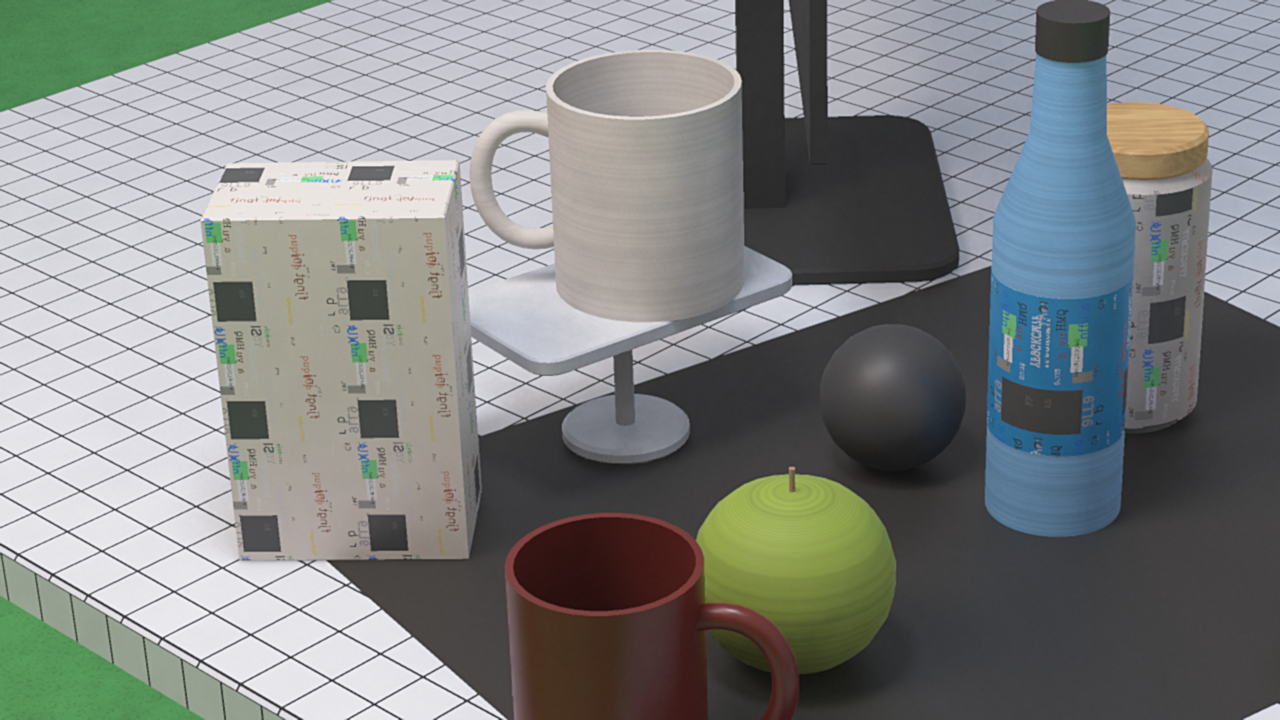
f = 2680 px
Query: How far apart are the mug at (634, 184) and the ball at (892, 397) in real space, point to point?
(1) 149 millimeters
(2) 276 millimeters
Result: (1) 149 millimeters
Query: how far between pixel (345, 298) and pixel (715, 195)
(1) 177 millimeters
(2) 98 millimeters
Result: (1) 177 millimeters
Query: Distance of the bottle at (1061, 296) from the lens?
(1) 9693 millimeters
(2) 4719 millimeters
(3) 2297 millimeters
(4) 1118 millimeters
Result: (4) 1118 millimeters
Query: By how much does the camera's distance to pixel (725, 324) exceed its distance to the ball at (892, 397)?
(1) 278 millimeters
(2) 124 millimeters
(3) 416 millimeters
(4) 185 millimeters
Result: (4) 185 millimeters
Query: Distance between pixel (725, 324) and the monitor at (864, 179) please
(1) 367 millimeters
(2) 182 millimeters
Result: (2) 182 millimeters
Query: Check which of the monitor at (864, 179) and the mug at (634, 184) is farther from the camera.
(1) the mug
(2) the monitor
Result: (2) the monitor
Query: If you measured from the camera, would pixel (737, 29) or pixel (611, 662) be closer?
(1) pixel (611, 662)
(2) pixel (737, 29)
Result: (1) pixel (611, 662)
